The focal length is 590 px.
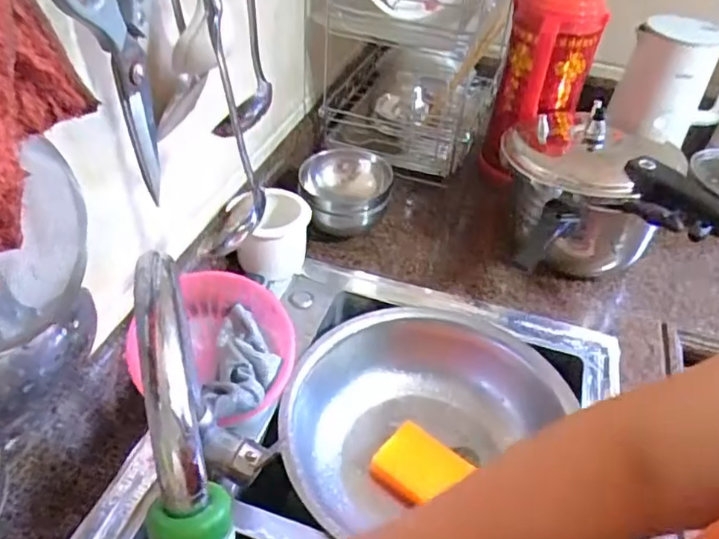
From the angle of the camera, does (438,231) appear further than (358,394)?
Yes

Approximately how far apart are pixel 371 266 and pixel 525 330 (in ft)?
0.768

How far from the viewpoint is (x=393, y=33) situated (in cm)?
90.3

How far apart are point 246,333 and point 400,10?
54.1cm

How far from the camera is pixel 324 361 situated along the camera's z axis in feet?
2.451

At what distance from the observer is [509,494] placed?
37.3 centimetres

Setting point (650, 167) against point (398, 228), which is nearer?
point (650, 167)

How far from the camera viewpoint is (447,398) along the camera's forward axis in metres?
0.797

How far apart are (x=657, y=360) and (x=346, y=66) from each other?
25.88 inches

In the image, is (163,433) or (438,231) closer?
(163,433)

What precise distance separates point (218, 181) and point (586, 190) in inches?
18.95

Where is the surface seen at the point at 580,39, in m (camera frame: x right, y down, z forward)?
(0.332, -0.344, 0.885)

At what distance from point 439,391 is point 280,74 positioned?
55.5cm

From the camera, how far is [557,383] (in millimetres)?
740

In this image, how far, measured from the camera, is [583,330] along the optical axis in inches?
31.18

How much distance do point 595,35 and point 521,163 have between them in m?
0.250

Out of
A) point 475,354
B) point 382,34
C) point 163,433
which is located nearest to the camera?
point 163,433

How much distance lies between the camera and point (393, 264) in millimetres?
879

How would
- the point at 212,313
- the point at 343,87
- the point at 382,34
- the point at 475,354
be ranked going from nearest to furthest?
the point at 212,313 < the point at 475,354 < the point at 382,34 < the point at 343,87

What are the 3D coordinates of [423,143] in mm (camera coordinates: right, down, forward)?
(102, -203, 949)

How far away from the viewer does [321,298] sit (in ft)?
2.611

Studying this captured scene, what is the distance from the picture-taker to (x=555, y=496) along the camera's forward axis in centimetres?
36.8

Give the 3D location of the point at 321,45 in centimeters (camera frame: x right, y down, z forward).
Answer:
(-6.2, -36.4, 96.2)
